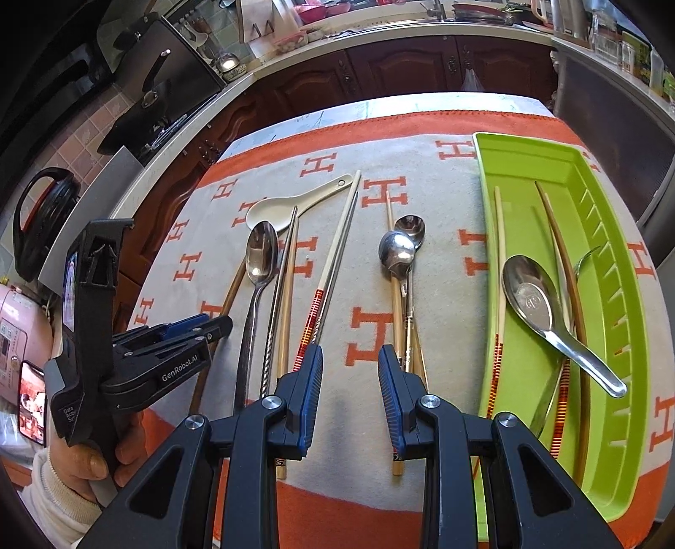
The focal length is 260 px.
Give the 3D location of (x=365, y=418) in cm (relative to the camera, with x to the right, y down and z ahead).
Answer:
(1.1, 8.4, 15.6)

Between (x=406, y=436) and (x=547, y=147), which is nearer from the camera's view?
(x=406, y=436)

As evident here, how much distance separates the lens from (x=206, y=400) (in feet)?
0.65

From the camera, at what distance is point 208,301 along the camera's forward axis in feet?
0.83

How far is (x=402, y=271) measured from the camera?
188mm

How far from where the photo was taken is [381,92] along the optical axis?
714mm

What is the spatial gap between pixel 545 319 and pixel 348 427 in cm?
15.4

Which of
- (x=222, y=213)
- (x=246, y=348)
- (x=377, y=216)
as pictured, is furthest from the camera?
(x=222, y=213)

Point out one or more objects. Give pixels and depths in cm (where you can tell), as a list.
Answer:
- metal spoon (531,300): 14.8 cm
- green tray (624,338)

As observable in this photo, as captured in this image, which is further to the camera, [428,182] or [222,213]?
[222,213]

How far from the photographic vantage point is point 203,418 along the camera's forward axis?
67mm

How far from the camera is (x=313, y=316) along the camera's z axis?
0.654ft

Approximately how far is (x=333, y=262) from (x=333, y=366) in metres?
0.09

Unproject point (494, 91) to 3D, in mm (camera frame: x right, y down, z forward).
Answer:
(506, -690, 591)

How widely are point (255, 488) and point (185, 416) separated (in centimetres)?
22.0

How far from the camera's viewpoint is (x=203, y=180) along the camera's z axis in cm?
43.1

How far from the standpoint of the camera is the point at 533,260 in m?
0.15

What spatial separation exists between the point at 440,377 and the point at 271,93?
1061 mm
